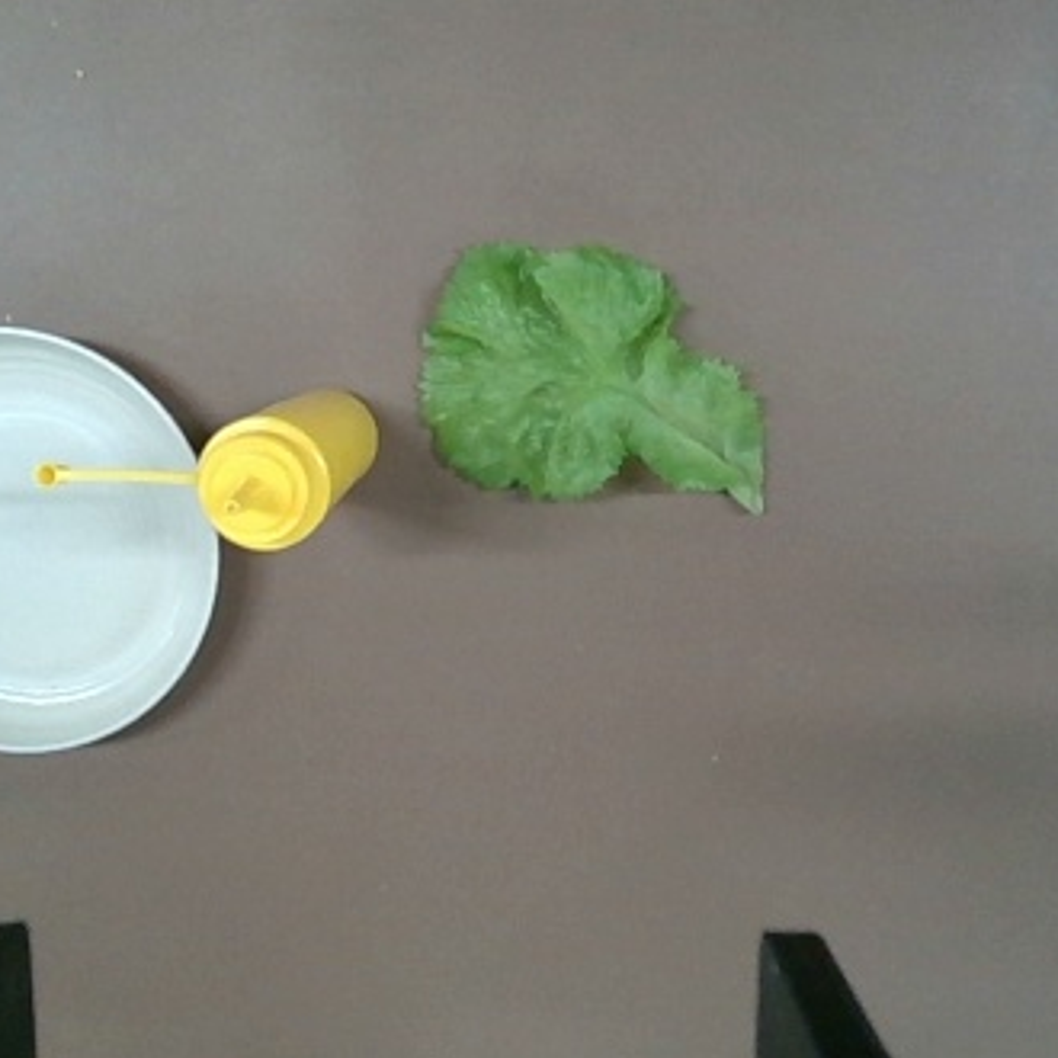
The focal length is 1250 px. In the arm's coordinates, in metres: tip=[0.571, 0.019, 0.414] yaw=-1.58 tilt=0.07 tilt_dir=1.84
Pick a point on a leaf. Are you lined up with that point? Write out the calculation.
Leaf: pixel (562, 376)
Going straight down, the gripper lands at: (516, 516)
Offset right in the image ≈ 0.021 m
Offset up in the image ≈ 0.064 m
Image right, in the arm's axes = (cos(yaw), sin(yaw)) = (cos(-1.58), sin(-1.58)) = (-0.009, -1.000)
Image up, in the arm's axes = (-sin(yaw), cos(yaw)) = (1.000, -0.009)
Move = offset right × image right + offset up × image up = 0.021 × (-0.009, -1.000) + 0.064 × (1.000, -0.009) = (0.064, -0.022) m
New position = tip + move = (0.571, 0.019) + (0.064, -0.022) = (0.635, -0.003) m
Length of the move = √(0.064² + (-0.022)²) = 0.068 m
Lined up (within 0.02 m)? 0.068 ≥ 0.02, so no
